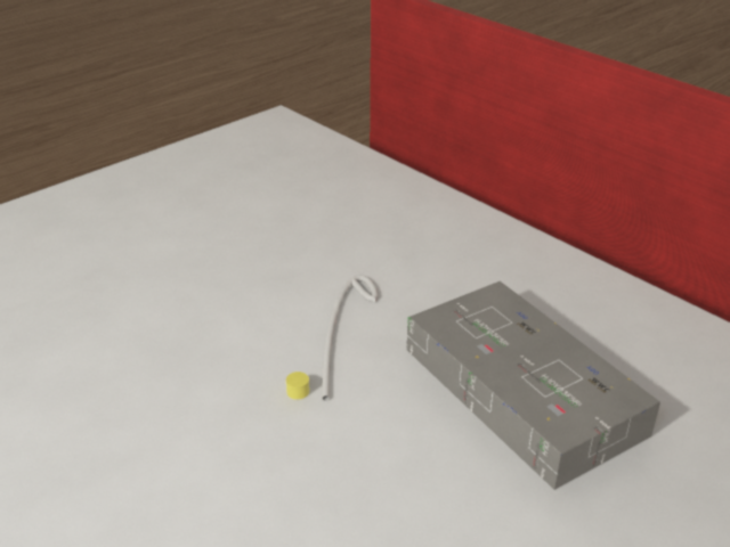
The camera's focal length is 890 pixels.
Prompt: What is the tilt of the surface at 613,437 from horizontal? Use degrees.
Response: 90

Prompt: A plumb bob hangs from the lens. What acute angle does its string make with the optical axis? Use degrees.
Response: 55

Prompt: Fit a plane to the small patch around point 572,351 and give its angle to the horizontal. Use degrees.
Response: 0

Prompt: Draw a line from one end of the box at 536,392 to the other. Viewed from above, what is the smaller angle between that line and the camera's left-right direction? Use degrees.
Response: 57

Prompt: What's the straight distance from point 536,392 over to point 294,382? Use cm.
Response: 22.3

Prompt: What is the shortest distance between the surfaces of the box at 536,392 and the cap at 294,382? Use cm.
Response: 11.2

